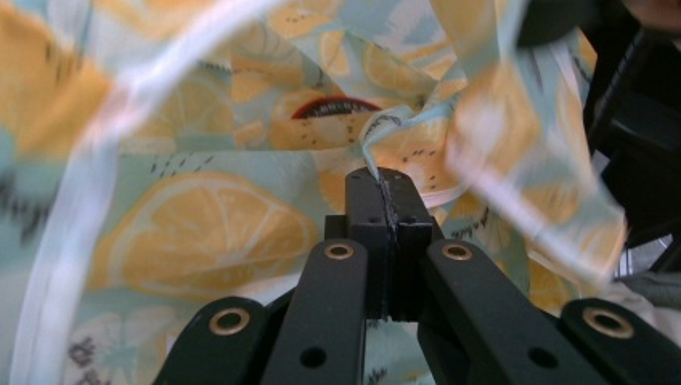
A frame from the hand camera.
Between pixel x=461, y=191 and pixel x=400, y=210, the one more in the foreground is pixel x=400, y=210.
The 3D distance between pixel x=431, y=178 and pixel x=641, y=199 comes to 38.6 centimetres.
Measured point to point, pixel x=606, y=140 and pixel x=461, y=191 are 31.7 centimetres apart.
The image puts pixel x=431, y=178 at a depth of 13.1 centimetres.
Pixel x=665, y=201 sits 36.5 centimetres from the camera.
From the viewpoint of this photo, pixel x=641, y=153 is 34.7 centimetres away.
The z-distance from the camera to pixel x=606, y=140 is 35.7 centimetres.
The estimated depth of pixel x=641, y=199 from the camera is 37.9 centimetres.
